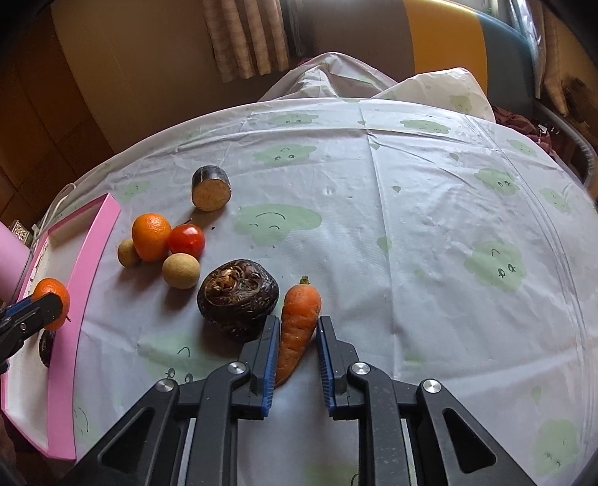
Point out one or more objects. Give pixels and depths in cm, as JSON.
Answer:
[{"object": "carrot", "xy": [299, 323], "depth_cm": 11.4}, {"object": "tablecloth", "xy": [414, 242], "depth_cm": 15.1}]

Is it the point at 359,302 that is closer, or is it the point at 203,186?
the point at 359,302

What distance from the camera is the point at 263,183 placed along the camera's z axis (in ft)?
0.703

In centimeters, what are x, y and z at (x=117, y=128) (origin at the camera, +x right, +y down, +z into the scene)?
(-122.7, -82.1, 111.8)

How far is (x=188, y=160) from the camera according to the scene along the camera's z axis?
275 millimetres

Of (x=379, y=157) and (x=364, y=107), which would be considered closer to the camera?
(x=379, y=157)

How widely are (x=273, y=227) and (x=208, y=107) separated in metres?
1.236

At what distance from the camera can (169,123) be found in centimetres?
113.0

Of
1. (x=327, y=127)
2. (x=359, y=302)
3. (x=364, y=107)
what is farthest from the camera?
(x=364, y=107)

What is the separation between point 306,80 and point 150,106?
3.741 ft

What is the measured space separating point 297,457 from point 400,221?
0.166 metres

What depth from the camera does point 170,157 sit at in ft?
0.961

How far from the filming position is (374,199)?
0.595ft

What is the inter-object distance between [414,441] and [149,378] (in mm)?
152

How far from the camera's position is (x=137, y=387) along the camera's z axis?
0.108m

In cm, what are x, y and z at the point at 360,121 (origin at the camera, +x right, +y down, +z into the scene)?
(8.0, -16.0, 27.2)

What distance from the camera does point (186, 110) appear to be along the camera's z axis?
106.7 cm

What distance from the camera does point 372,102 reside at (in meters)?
0.318
